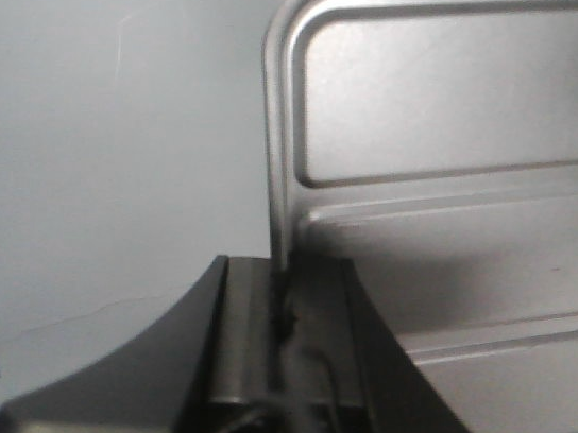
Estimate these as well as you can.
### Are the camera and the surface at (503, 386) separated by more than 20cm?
No.

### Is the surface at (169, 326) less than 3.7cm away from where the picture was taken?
No.

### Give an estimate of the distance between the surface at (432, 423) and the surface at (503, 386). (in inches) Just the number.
3.5

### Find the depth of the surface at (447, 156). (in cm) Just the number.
12.0

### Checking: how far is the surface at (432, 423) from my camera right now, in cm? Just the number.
6.7

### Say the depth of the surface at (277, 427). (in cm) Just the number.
8.1

